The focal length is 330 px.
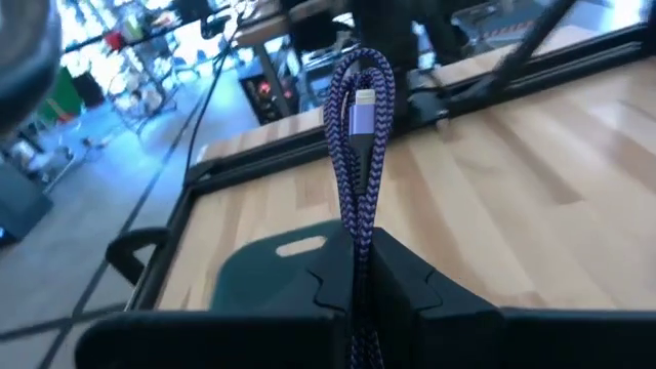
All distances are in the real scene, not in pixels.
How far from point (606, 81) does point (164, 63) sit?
14.502 ft

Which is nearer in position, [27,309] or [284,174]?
[284,174]

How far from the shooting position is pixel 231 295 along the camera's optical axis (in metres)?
0.297

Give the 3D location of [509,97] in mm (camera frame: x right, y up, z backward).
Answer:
(268, 134, -491)

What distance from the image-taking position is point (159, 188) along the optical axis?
8.505 ft

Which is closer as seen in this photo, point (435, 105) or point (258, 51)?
point (435, 105)

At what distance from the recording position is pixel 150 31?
11.073 feet

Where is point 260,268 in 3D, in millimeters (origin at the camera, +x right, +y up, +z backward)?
(-67, -77, -319)

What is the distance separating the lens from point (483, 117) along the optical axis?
1.593ft

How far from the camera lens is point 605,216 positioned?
0.306m

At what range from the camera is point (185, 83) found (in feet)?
15.290

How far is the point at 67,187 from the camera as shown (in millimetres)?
3250

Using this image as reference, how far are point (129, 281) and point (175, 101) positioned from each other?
4.221 meters

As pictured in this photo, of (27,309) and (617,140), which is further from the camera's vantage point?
(27,309)

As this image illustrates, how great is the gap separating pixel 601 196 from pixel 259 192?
1.407 feet

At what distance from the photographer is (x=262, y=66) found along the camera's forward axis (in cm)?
176.6

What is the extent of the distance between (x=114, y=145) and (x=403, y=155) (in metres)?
4.179
